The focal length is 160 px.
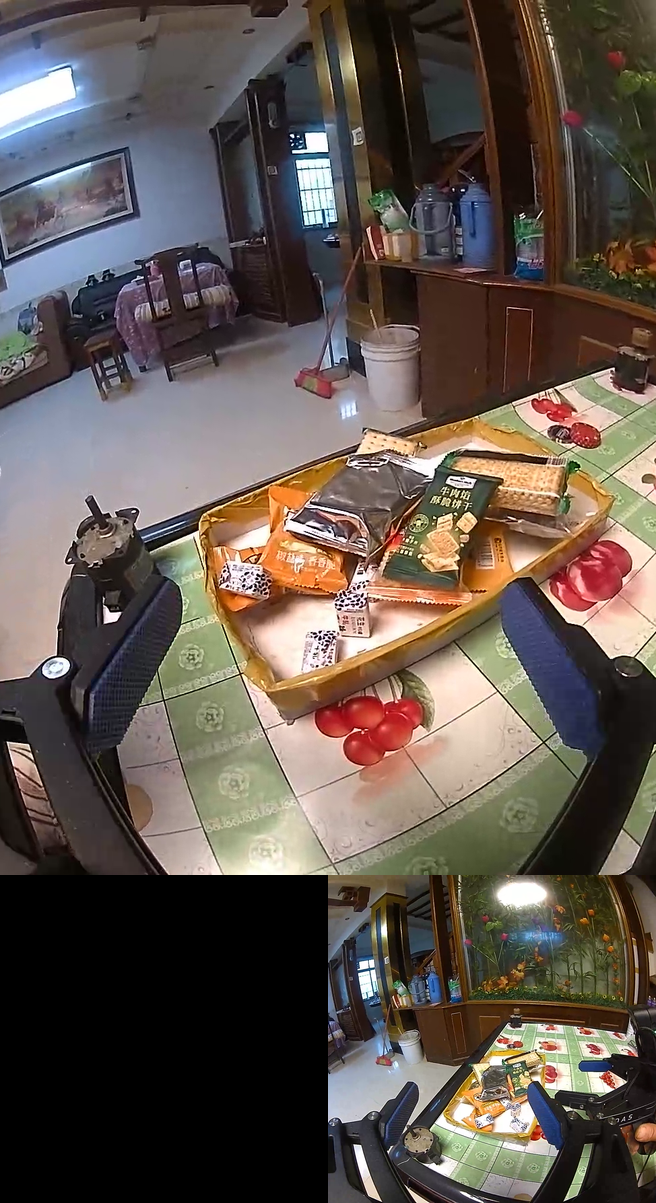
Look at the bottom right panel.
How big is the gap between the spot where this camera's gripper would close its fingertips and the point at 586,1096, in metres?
0.12

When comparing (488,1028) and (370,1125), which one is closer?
(370,1125)

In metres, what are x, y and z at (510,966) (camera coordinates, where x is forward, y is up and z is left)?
(1.376, 0.698, -0.191)

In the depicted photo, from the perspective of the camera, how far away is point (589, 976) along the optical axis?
122.2 cm

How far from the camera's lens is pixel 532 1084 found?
109mm

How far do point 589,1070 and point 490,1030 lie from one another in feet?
4.77

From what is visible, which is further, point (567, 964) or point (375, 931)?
point (375, 931)

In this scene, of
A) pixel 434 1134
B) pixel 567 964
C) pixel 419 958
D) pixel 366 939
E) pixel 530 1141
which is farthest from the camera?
pixel 419 958

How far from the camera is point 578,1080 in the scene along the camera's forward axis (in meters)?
0.40

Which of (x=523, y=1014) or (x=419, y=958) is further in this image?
(x=419, y=958)

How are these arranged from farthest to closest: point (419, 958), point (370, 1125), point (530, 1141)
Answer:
1. point (419, 958)
2. point (530, 1141)
3. point (370, 1125)

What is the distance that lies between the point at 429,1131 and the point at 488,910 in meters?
1.72

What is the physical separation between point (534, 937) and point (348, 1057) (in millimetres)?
3550

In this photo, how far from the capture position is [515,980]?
4.638 ft

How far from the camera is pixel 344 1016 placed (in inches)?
102.14

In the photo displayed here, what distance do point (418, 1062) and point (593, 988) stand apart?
2.25m

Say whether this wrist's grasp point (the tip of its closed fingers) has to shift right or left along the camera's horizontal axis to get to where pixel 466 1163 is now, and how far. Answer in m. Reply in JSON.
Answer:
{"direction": "left", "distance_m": 0.021}

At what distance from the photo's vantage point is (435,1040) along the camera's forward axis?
1.72 meters

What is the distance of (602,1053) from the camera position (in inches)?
20.23

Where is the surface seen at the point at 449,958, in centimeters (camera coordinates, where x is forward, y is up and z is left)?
(156.2, 92.6, 46.1)

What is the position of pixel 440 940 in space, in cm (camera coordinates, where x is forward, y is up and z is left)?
(138.8, 108.6, 52.3)

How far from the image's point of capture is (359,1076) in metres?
1.56

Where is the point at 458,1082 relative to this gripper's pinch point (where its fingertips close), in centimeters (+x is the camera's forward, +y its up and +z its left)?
(30.0, -9.0, 8.0)

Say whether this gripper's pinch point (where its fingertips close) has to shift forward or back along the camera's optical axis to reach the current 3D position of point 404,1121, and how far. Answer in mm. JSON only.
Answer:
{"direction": "back", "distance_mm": 52}

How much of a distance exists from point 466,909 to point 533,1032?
4.864 ft

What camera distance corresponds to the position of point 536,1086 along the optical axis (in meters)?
0.10

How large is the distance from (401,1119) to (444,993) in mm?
1700
